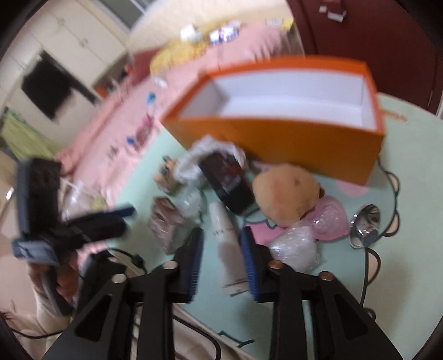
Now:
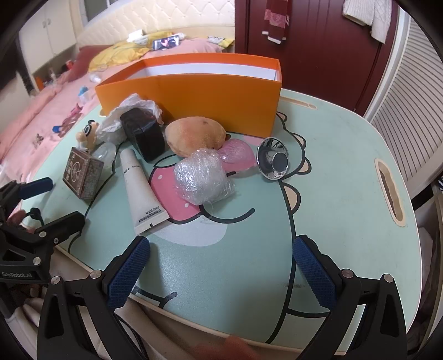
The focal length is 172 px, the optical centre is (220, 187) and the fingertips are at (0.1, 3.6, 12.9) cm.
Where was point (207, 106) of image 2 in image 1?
[295, 149]
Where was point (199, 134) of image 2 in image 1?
[292, 202]
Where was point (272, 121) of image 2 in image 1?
[370, 169]
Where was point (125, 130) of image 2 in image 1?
[207, 178]
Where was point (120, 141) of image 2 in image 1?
[202, 183]
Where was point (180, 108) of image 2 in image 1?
[264, 148]
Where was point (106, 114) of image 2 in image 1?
[181, 144]
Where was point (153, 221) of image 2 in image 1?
[242, 287]
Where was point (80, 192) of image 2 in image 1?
[168, 250]
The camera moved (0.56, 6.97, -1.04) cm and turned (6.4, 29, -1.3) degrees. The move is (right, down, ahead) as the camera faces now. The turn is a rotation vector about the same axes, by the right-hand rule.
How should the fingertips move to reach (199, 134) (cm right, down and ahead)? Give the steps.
Match in image 1: (292, 202)
Lens distortion: small
Corrected for the turn = (292, 202) rotated by (-6.4, -29, 1.3) degrees = (201, 221)
Parallax in y = 221 - 134 = 87 px
Pixels from centre = 221 - 187 = 34 px
Depth = (focal length * move down - pixels from centre * move ahead) / parallax = (172 * 6.97 - 34 * (-1.04)) / 87 = (1198.84 - (-35.36)) / 87 = 1234.2 / 87 = 14.2 cm
Right of the camera: about -1.8 cm
Down from the camera: about -4.7 cm
From the fingertips = (right, down, depth) - fingertips = (-1.8, -4.7, 14.2) - (0.1, 3.6, 12.9) = (-1.9, -8.3, 1.3) cm
Would closing now pinch that exact spot? no
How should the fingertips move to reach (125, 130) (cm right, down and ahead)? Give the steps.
Match in image 1: (207, 178)
Lens distortion: too large to triangulate
Depth: about 15.8 cm
Right of the camera: about -10.4 cm
Down from the camera: about -6.3 cm
From the fingertips = (right, down, depth) - fingertips = (-10.4, -6.3, 15.8) - (0.1, 3.6, 12.9) = (-10.5, -9.9, 2.9) cm
Would closing now pinch that exact spot? no
